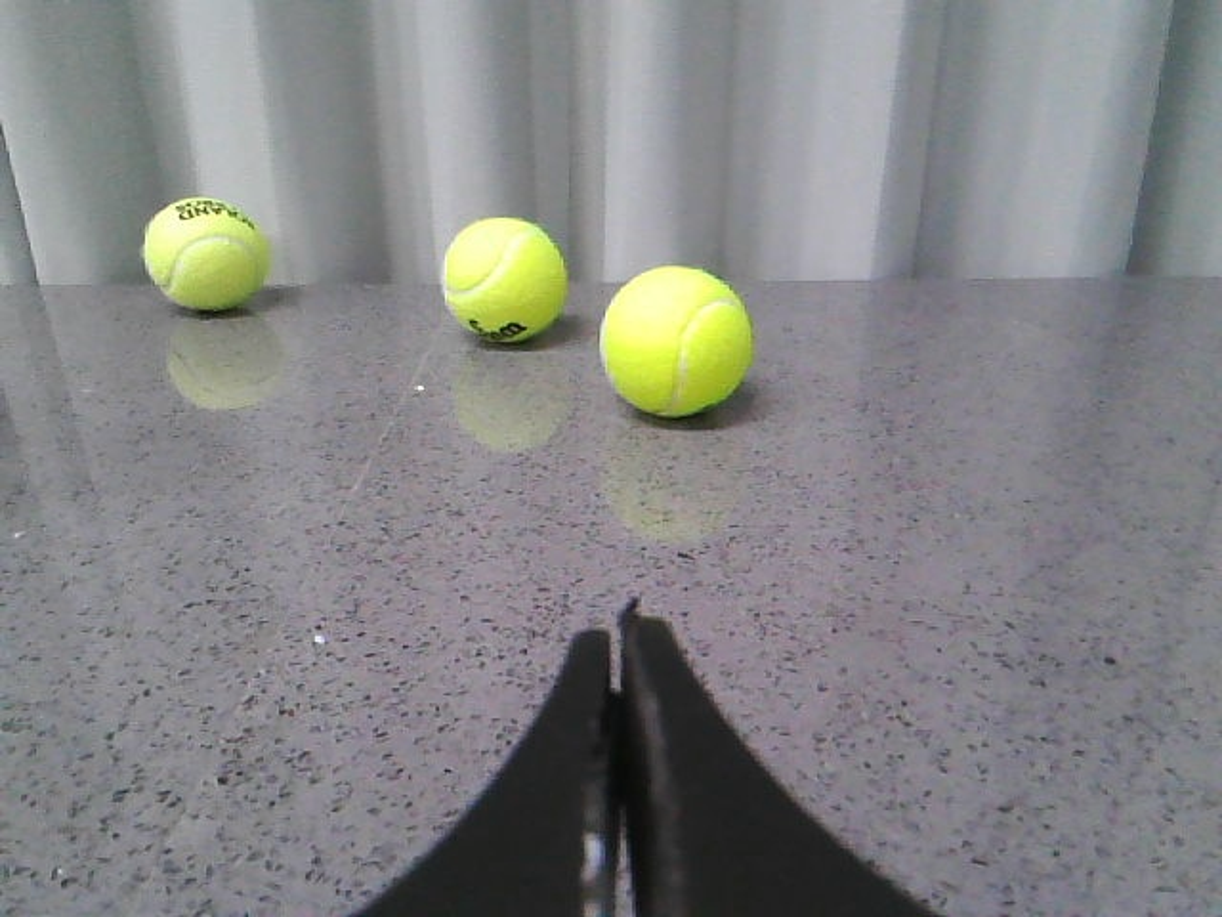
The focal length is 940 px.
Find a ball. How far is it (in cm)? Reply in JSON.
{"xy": [676, 325], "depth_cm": 39.5}
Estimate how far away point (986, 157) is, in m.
0.64
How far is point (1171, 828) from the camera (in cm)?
21.2
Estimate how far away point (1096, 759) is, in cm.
23.2
